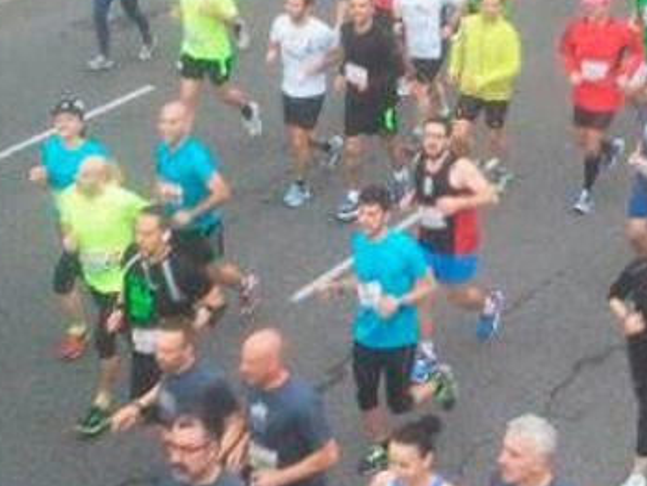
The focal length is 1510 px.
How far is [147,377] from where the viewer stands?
8.63 metres

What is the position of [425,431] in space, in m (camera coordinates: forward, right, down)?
(5.89, 0.40, 0.74)

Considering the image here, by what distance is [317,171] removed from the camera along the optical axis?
13.3m

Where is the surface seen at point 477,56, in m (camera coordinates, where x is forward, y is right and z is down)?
(12.14, 1.24, -1.50)

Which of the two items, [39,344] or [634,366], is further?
[39,344]

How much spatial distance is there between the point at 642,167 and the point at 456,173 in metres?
1.63

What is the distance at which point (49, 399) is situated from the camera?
9.69 meters

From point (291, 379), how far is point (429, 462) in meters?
1.23

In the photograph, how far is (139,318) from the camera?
8539 millimetres

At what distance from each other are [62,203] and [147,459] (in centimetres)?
164

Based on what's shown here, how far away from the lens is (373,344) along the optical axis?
8432 mm

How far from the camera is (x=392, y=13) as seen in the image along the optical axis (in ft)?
44.8

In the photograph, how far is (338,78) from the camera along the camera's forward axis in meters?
12.3

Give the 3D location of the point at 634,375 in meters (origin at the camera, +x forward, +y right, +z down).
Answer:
(8.17, 1.71, 0.73)

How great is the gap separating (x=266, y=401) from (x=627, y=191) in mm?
6542

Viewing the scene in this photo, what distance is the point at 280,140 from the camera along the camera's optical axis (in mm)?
14109

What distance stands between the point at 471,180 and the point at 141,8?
33.6 feet

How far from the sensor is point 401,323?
27.5ft

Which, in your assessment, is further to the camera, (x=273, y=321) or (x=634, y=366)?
(x=273, y=321)

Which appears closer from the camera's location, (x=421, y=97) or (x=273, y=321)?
(x=273, y=321)

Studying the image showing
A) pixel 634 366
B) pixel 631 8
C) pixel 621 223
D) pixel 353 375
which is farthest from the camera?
pixel 631 8

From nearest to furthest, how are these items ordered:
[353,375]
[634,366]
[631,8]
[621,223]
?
[634,366] < [353,375] < [621,223] < [631,8]

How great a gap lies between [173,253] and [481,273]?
11.0 feet
